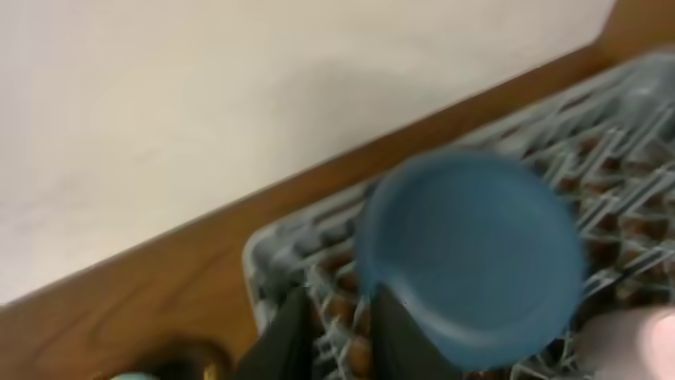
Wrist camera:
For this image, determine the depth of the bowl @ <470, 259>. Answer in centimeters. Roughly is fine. 27 centimeters.
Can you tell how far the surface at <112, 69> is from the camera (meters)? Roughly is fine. 0.30 meters.
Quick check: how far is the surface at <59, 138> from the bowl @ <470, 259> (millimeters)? 392 millimeters.
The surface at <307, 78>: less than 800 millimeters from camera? Yep.
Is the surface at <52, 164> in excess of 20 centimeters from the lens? Yep.
